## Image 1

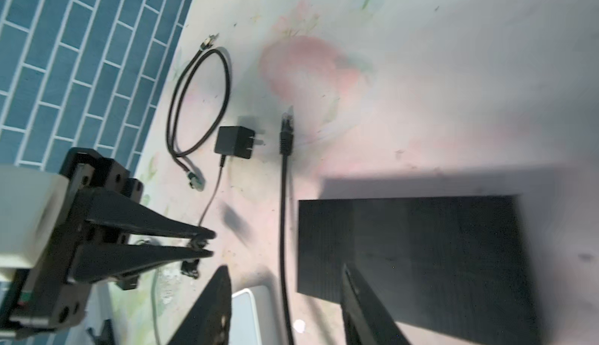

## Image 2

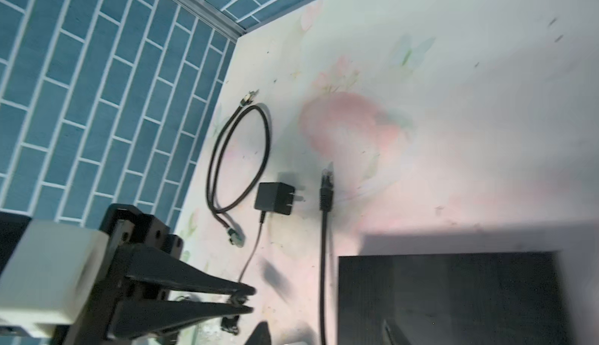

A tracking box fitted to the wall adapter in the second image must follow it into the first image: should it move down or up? up
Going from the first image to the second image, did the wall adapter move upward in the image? no
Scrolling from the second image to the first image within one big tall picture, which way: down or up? down
